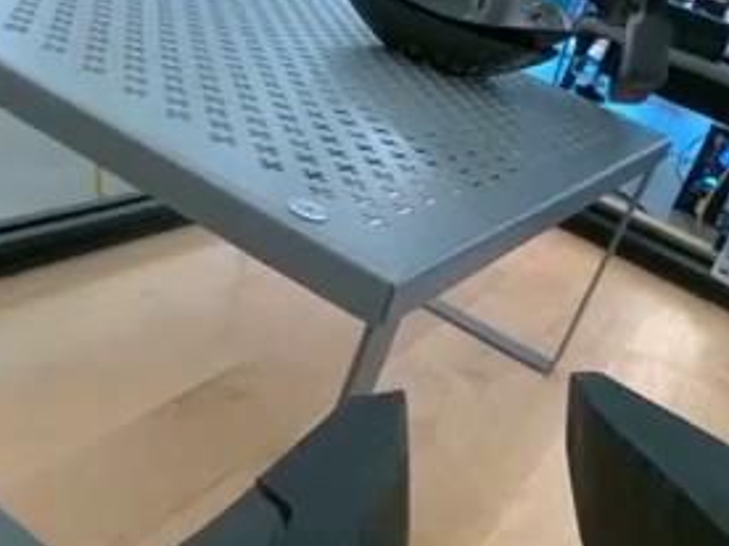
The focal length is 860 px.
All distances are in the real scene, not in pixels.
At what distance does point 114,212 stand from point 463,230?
0.31 m

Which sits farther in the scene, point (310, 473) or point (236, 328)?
point (236, 328)

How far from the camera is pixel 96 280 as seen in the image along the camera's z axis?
43.3 centimetres

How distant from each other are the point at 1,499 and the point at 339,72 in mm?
192

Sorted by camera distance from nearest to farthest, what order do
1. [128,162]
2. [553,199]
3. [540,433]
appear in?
[128,162] → [553,199] → [540,433]

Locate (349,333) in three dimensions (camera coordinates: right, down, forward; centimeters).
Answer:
(-0.7, 3.2, 46.1)

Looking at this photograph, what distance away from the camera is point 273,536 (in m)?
0.07

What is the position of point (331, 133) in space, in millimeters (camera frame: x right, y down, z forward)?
(-10, -42, 255)

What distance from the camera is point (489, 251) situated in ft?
0.73

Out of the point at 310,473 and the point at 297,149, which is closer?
the point at 310,473

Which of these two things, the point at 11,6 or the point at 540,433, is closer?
the point at 11,6

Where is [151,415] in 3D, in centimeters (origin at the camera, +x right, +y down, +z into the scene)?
(-8.6, 5.7, 35.1)

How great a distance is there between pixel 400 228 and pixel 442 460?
20.3cm

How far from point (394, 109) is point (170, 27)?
85 mm

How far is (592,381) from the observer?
101mm

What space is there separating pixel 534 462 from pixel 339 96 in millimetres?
206

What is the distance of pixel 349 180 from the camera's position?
22.3 cm

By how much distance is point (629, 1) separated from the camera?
42.8 cm

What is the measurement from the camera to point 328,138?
0.815 feet

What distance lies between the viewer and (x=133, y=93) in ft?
0.75

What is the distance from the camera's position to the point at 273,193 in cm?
20.0

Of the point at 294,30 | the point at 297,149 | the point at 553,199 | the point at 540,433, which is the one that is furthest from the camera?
the point at 540,433

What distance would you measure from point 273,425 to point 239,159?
18.4cm
